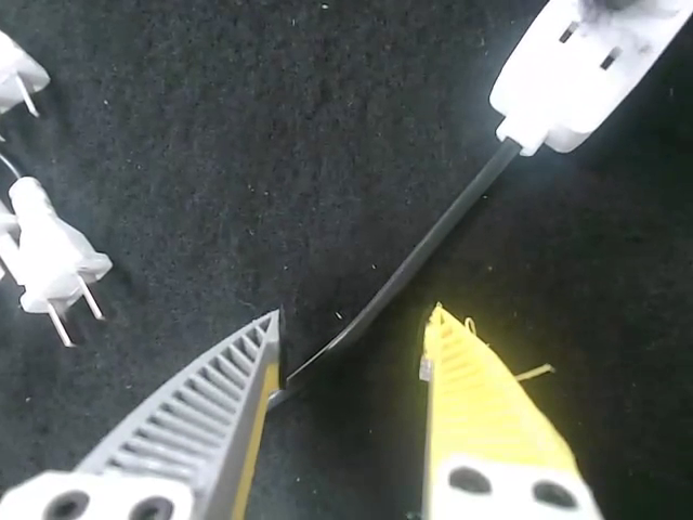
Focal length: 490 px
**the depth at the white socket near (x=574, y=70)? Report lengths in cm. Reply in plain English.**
The distance between the camera and the white socket near (x=574, y=70) comes out to 12 cm.

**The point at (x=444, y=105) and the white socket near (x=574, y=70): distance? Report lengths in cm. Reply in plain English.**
Taking depth into account, the point at (x=444, y=105) and the white socket near (x=574, y=70) are 3 cm apart.

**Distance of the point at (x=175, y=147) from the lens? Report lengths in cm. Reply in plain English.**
The range from the camera to the point at (x=175, y=147) is 15 cm.

